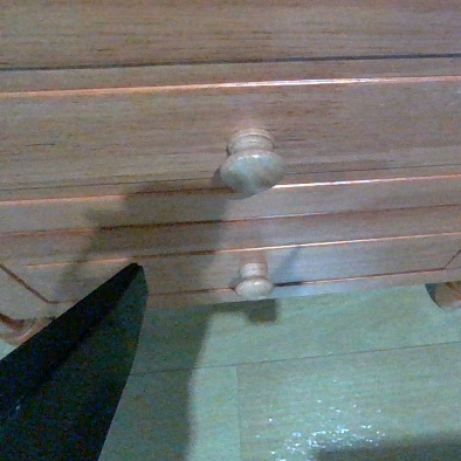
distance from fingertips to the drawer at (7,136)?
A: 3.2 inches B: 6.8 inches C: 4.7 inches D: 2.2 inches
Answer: C
